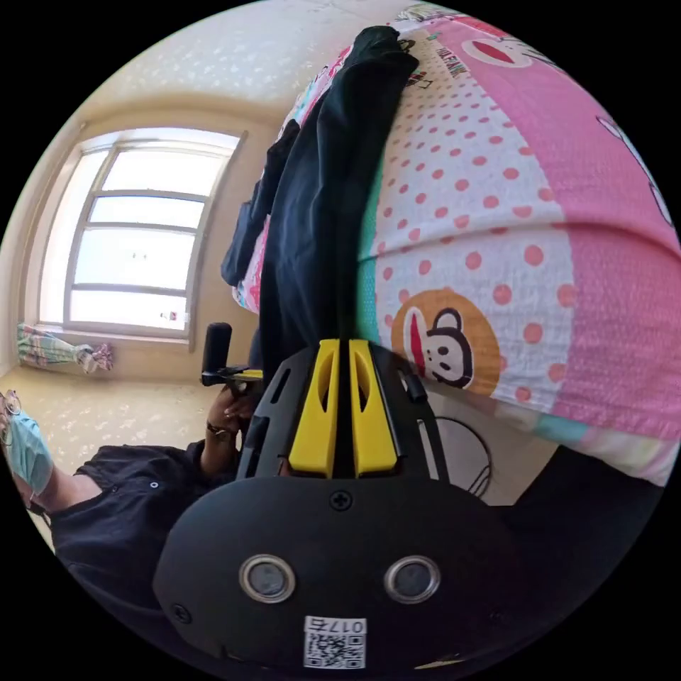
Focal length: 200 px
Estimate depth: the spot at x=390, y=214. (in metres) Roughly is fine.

0.12 metres

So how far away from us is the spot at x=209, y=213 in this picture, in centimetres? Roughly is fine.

110 centimetres

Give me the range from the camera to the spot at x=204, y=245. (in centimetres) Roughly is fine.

116 centimetres

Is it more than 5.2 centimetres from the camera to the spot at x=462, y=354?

Yep

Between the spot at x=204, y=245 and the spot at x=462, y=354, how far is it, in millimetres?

1710 millimetres

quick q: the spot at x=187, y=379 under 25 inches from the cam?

Nope

